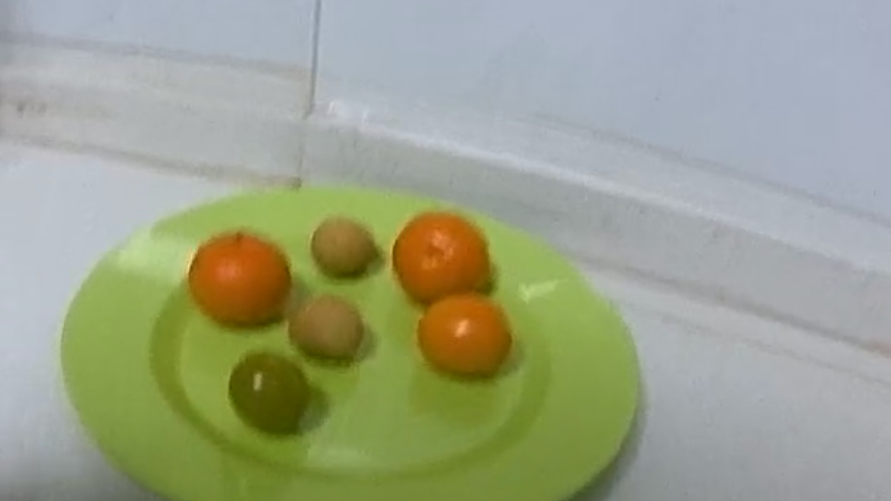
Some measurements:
For my lab report, what is the width of the small orange fruit at (x=244, y=280)? Give it in m. Just the number.
Answer:
0.041
How far from the tan round fruit at (x=329, y=330) is the small orange fruit at (x=244, y=280)? Give it in m. Just the number.
Answer:
0.040
The green plate is how far from the camera? Give it in m. Just the number.
Answer:
0.293
